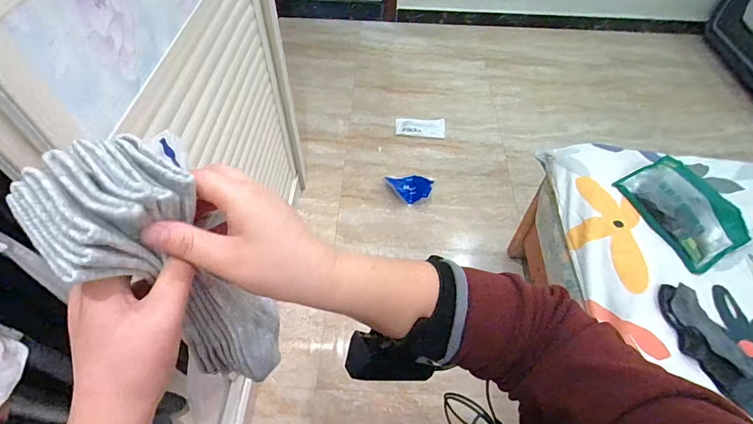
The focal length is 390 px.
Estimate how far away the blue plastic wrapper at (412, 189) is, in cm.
178.7
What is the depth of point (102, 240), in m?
0.235
